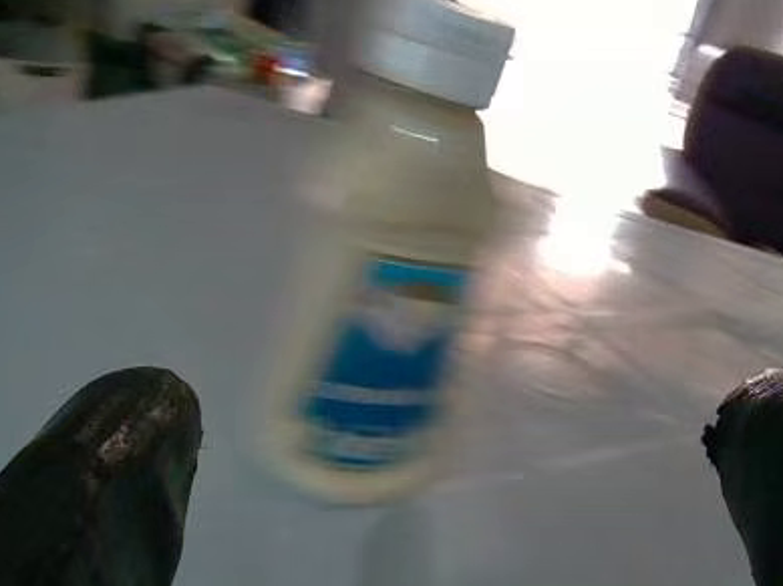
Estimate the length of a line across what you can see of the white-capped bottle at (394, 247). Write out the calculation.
Actual span ≈ 13.6 cm
Edges: (337, 502), (449, 3)
Apparent span = sqrt((449 - 337)^2 + (502 - 3)^2) = 511 px
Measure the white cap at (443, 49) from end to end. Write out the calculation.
Actual span ≈ 3.5 cm
Edges: (367, 24), (503, 69)
Apparent span = sqrt((503 - 367)^2 + (69 - 24)^2) = 143 px
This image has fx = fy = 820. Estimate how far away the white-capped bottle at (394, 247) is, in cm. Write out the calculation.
Depth = focal length * actual span / apparent span = 820 * 13.6 / 511 = 21.8 cm
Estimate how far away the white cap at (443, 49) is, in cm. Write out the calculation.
Depth = focal length * actual span / apparent span = 820 * 3.5 / 143 = 20.1 cm
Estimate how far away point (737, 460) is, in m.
0.095
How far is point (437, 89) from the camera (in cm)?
19.5
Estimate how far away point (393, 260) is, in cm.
20.8
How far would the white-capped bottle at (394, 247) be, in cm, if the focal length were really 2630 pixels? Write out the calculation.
Depth = focal length * actual span / apparent span = 2630 * 13.6 / 511 = 70.0 cm
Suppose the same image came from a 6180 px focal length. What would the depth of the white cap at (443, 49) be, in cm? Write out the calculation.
Depth = focal length * actual span / apparent span = 6180 * 3.5 / 143 = 151.3 cm
